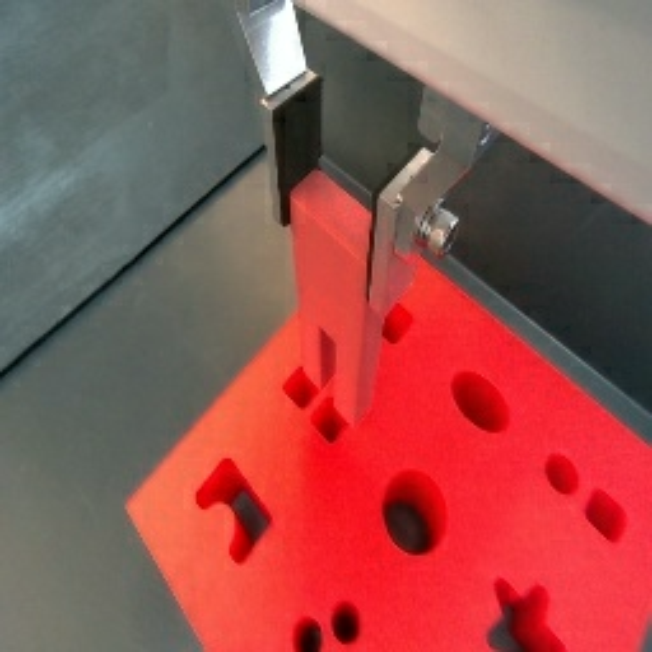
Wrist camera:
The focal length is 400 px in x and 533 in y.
Question: Find the depth of the board seen at (508,487).
Answer: 8.7 inches

Question: distance from the block seen at (337,294) to the board seen at (508,487)?
Answer: 5.7 inches

Question: If you measured from the camera, would the point at (581,449) or the block seen at (337,294) be closer?
Answer: The block seen at (337,294)

Question: Does the point at (21,62) or the point at (556,587) sit farther from the camera?
Answer: The point at (21,62)

Question: Next: depth of the point at (357,54) minus depth of the point at (365,268).
Answer: 8.6 inches

